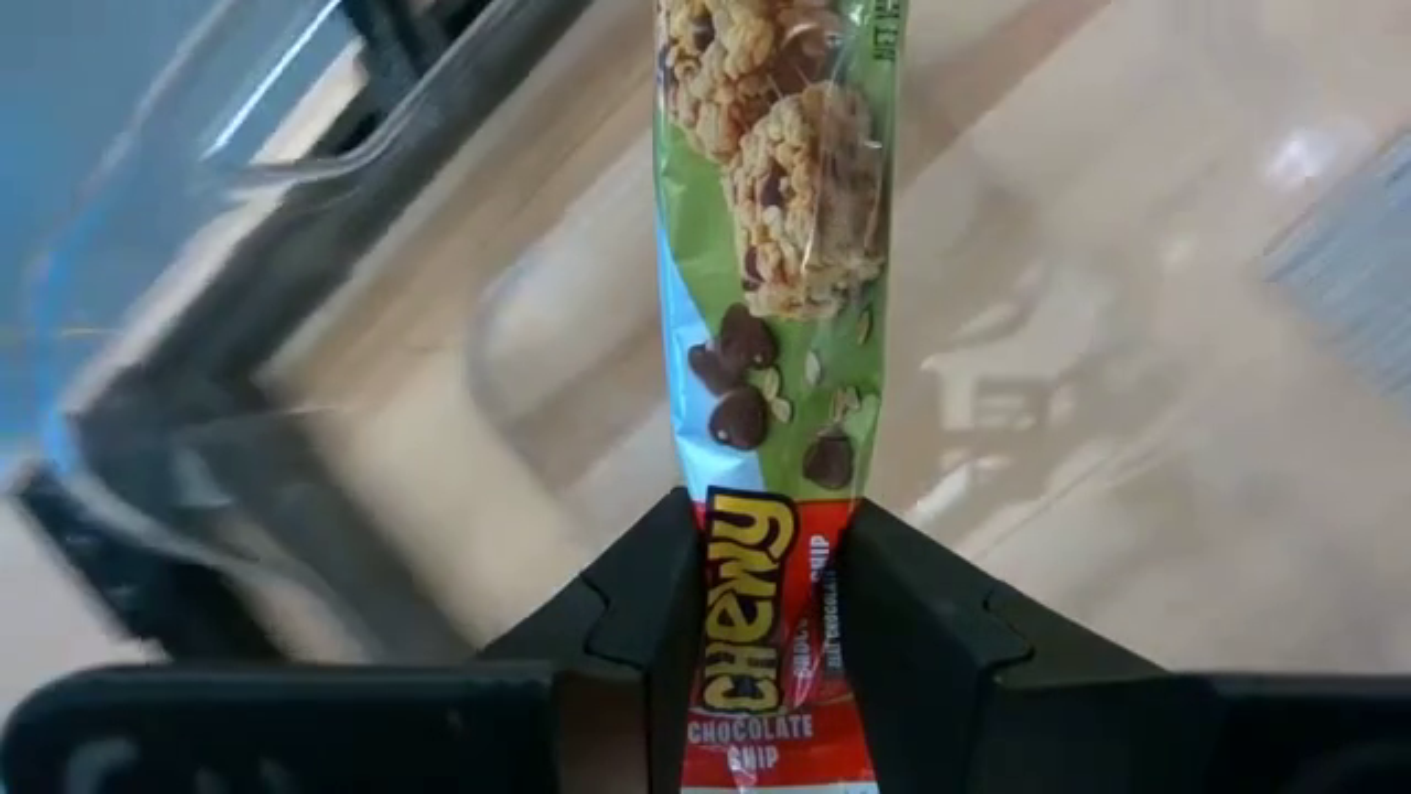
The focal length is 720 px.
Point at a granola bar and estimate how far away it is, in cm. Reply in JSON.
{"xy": [772, 265], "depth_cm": 8.1}
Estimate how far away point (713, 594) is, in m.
0.088
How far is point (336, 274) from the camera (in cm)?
20.8
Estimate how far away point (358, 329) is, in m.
0.212
